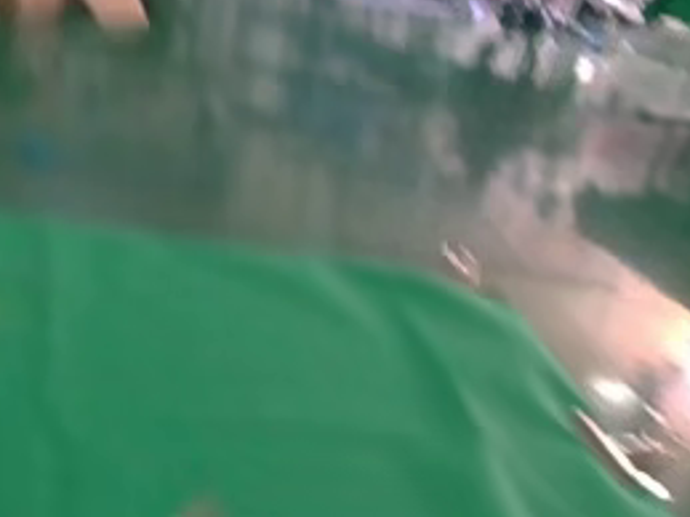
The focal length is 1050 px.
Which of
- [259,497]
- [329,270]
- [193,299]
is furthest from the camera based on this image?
[329,270]

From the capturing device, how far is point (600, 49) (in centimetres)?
679.6

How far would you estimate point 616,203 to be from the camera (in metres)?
4.309

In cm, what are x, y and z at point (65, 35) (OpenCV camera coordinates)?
(-115.8, -91.0, 438.3)

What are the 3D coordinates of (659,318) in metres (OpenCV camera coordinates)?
(0.979, 0.193, 3.328)

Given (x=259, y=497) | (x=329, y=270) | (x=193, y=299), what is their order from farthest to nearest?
(x=329, y=270) → (x=193, y=299) → (x=259, y=497)

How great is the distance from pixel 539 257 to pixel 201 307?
2900 mm

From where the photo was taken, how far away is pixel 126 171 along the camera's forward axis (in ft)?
10.765

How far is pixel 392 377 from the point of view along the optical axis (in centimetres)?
71.9

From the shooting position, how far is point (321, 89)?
4.697m

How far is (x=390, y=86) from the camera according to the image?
16.555ft

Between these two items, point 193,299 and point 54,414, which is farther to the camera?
point 193,299

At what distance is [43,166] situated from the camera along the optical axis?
10.311 feet

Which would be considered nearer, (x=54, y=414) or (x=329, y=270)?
(x=54, y=414)

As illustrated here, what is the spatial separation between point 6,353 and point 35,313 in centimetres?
5.9

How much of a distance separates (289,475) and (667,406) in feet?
7.793

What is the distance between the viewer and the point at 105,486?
0.531 metres

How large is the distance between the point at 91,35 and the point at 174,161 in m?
1.302

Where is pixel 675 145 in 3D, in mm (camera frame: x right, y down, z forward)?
(1612, -541, 5323)

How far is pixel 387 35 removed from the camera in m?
5.951

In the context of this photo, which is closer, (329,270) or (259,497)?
(259,497)

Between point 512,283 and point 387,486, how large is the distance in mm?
2745

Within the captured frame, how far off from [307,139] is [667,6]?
1783mm
